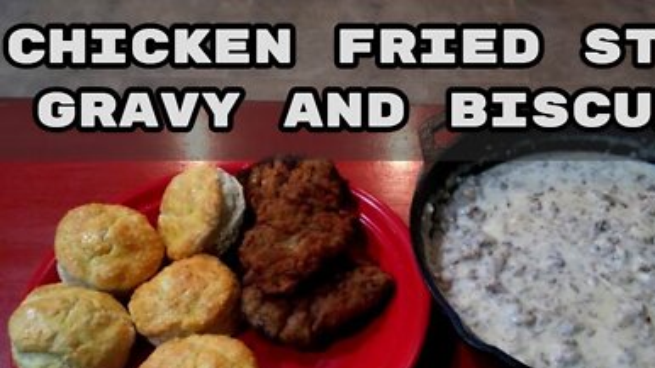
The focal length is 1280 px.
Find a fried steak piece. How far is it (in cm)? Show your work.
Position in the image: (318, 306)
Edge pixels: (251, 324), (391, 285)
Span in the image = √((391 − 251)² + (324 − 285)²) = 145 px
Real span ≈ 9.4 cm
Distance from the camera = focal length × real span / span in the image = 1280 × 9.4 / 145 = 83.0 cm
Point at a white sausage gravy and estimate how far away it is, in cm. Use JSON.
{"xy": [589, 265], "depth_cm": 84.8}
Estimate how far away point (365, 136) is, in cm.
101.9
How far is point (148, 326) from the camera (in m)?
0.808
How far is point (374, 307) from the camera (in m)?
0.841
